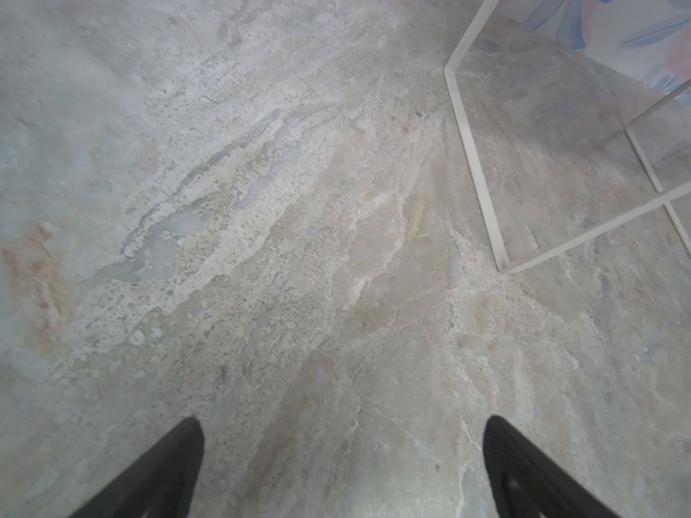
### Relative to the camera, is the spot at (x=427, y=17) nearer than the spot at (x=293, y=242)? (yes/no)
No.

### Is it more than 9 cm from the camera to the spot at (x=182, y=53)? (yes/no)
Yes.

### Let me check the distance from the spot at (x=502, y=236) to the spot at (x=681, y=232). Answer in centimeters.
Somewhere around 27.8 cm.

